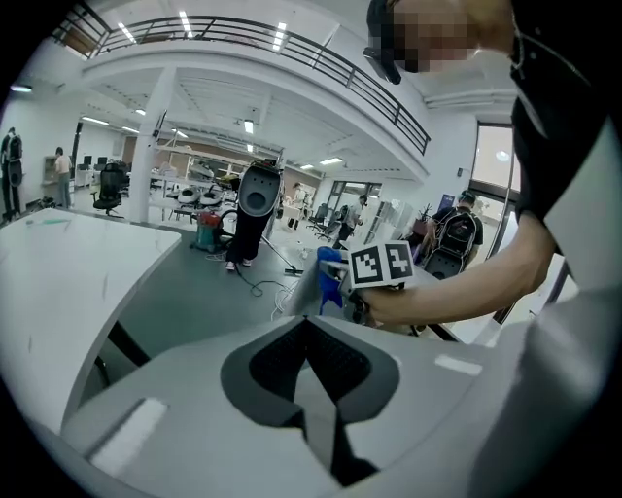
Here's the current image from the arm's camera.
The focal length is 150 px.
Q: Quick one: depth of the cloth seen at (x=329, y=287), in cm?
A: 35.4 cm
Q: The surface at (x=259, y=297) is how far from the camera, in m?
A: 1.243 m
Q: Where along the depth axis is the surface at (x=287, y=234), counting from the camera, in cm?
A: 405.6 cm
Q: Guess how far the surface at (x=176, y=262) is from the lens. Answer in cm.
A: 121.5 cm
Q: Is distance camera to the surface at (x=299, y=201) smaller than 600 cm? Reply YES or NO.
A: YES
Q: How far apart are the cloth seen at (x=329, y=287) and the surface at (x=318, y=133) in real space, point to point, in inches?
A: 156.3 in
